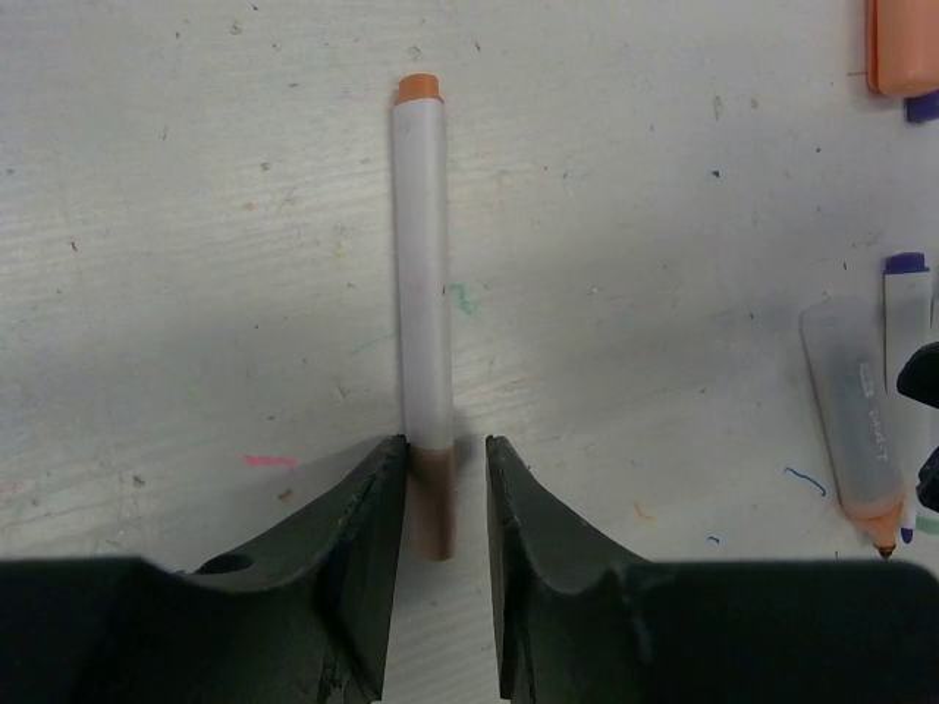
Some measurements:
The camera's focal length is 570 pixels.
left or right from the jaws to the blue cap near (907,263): right
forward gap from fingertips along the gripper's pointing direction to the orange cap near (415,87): 6.0 centimeters
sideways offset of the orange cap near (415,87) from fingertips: left 0.7 centimeters
